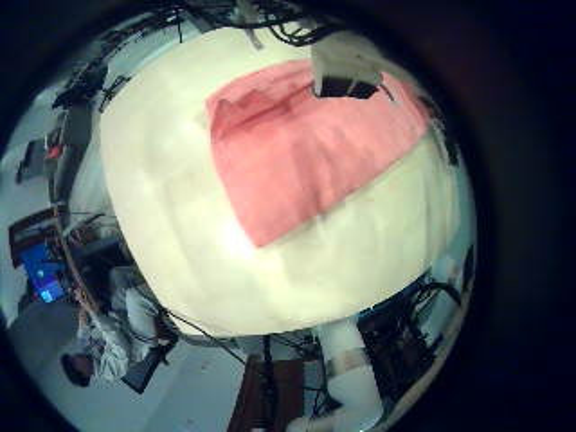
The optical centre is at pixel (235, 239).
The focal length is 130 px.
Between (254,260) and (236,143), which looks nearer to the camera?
(236,143)

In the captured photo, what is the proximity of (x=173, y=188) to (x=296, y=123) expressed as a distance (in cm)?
20.6

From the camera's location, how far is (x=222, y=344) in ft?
0.926

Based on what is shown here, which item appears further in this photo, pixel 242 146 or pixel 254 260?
pixel 254 260

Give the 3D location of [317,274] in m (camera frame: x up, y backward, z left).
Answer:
(-0.058, -0.199, -0.137)

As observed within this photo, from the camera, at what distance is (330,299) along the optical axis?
0.207 meters

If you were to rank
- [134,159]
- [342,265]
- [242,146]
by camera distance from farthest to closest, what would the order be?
1. [134,159]
2. [342,265]
3. [242,146]

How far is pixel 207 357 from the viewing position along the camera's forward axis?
1293 mm

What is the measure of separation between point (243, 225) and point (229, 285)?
13.3 centimetres

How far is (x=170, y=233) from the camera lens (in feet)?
0.789

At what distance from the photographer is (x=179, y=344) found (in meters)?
1.495

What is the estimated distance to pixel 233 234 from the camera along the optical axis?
21.1cm

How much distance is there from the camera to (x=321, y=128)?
110mm

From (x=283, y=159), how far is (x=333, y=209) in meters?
0.105

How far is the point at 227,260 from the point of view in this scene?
0.228m

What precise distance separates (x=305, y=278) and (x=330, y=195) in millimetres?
138

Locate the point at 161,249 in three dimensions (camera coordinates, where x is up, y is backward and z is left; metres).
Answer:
(-0.021, -0.259, 0.155)

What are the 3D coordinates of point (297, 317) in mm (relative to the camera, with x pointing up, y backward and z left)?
(-160, -235, -127)

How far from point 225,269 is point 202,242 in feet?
0.207

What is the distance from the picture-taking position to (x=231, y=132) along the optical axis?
0.145 metres

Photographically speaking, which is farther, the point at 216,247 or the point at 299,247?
the point at 216,247

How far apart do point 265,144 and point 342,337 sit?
362 mm

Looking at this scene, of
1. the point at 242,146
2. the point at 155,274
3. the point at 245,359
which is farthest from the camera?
the point at 245,359
